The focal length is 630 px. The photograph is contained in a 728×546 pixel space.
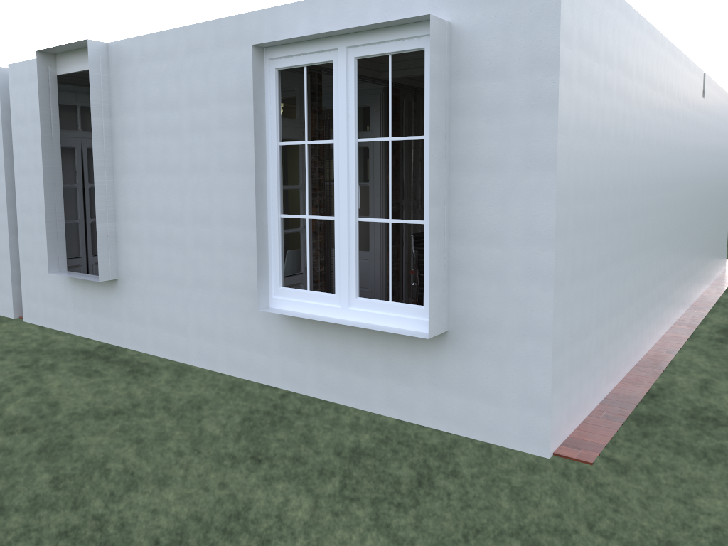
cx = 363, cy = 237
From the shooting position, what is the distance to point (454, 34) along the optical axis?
156 inches

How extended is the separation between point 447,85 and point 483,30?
1.29ft

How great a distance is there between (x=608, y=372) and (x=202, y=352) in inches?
135

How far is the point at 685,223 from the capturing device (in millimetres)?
7477

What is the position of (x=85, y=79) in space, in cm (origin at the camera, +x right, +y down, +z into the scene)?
(-349, -199, 788)

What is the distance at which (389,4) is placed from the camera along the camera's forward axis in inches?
166

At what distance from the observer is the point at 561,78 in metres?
3.64

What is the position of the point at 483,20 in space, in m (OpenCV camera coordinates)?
(0.73, -1.33, 3.85)

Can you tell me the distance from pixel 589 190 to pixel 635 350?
2153mm

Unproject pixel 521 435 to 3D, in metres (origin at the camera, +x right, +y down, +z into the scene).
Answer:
(0.98, 1.23, 3.93)

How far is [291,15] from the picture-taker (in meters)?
4.73

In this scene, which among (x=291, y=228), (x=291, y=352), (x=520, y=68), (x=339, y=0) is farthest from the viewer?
(x=291, y=228)

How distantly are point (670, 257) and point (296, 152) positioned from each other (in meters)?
4.13

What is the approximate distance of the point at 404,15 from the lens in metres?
4.17

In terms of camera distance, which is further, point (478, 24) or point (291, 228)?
point (291, 228)

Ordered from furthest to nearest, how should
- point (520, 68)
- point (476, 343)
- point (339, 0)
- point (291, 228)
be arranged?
1. point (291, 228)
2. point (339, 0)
3. point (476, 343)
4. point (520, 68)

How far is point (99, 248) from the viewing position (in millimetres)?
6145

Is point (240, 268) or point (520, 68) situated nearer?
point (520, 68)

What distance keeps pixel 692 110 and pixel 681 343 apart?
9.37ft

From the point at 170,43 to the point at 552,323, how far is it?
13.2 feet

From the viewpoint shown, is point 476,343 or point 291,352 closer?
point 476,343

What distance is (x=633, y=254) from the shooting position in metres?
5.35

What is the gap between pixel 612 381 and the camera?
5008mm
